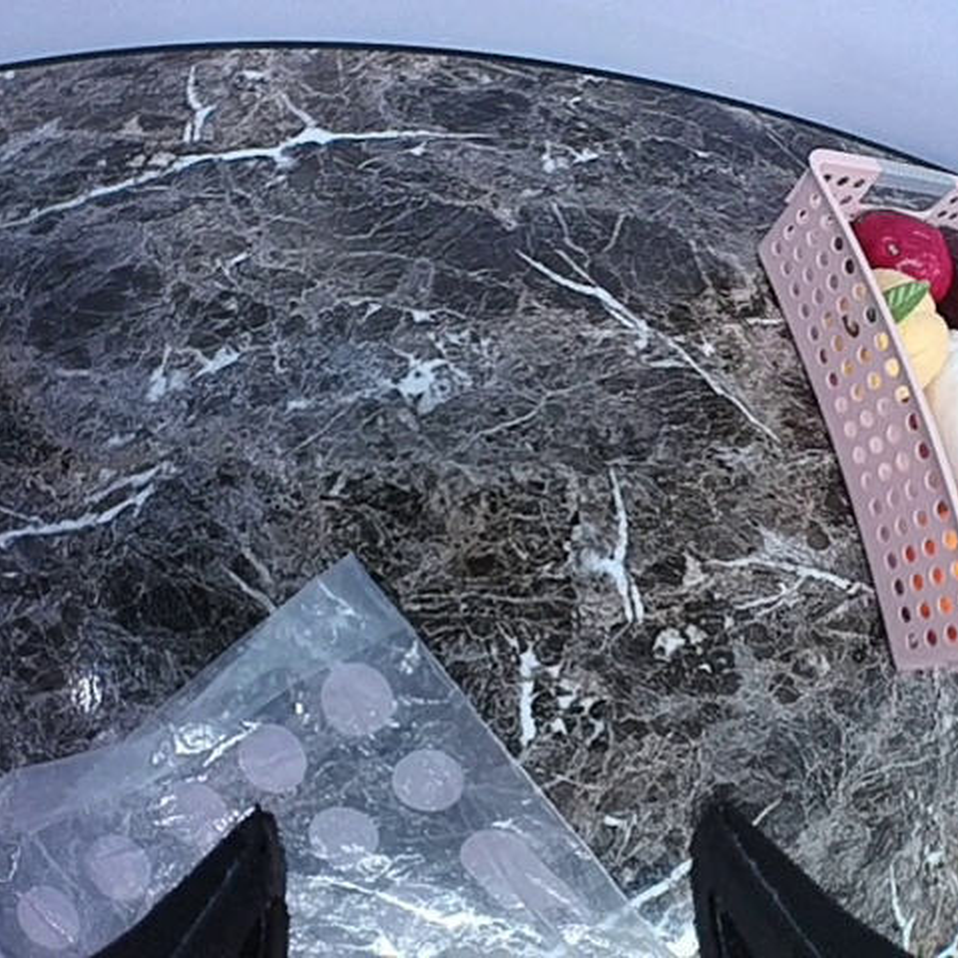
Operator: If the robot turns its camera a little to the left, does the red fruit at (899, 240) move toward the middle of the view?
Robot: No
Operator: If the pink basket at (889, 450) were dragged vertically to the bottom of the photo, would the bottom-right quarter contain it?
Robot: Yes
